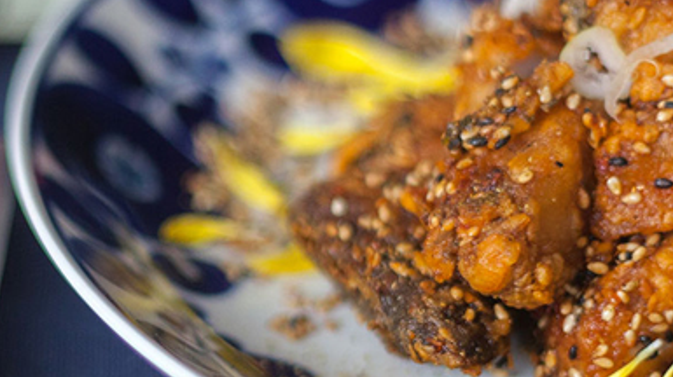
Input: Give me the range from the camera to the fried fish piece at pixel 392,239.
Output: 38.3 cm
